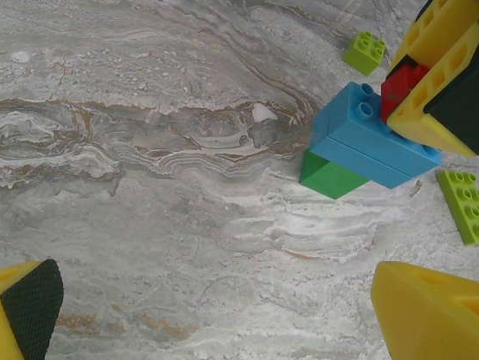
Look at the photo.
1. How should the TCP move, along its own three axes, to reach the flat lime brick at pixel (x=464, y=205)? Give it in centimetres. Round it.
Right by 21 centimetres, down by 9 centimetres, forward by 17 centimetres.
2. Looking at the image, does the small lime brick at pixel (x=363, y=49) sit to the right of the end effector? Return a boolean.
True
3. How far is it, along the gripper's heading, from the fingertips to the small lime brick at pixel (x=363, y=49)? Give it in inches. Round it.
11 inches.
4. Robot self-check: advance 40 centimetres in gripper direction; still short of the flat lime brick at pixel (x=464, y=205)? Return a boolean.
False
